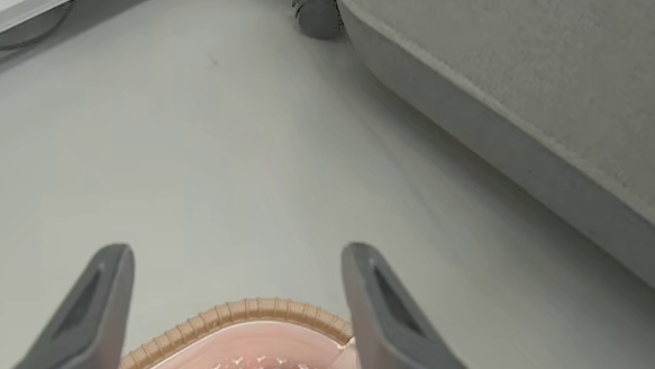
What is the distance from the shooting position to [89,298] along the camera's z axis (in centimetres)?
8.8

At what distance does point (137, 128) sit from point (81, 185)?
0.275 feet

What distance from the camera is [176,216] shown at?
0.480 m

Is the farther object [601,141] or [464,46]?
[464,46]

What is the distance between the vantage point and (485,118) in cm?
46.5

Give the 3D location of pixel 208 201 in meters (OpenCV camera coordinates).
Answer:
(-0.109, 0.015, 0.495)

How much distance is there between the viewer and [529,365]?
0.448 m

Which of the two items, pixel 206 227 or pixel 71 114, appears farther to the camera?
pixel 71 114

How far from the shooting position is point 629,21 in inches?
13.62

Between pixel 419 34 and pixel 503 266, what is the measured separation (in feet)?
0.692

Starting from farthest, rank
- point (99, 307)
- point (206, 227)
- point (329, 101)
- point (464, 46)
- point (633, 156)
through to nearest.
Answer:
point (329, 101), point (206, 227), point (464, 46), point (633, 156), point (99, 307)

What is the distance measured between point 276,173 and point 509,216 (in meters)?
0.219

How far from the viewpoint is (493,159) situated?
0.498 metres

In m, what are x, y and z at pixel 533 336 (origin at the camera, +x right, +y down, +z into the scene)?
(0.164, 0.124, 0.464)

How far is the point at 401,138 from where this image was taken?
577mm

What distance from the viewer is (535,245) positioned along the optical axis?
51.9 centimetres

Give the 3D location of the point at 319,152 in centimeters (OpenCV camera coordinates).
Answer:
(-0.9, -3.1, 55.0)

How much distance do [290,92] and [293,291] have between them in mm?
235

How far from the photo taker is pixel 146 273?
440 millimetres

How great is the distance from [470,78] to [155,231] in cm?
28.6

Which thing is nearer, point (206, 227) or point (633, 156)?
point (633, 156)

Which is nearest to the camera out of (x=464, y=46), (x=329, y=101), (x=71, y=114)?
(x=464, y=46)

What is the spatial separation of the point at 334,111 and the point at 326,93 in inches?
1.08
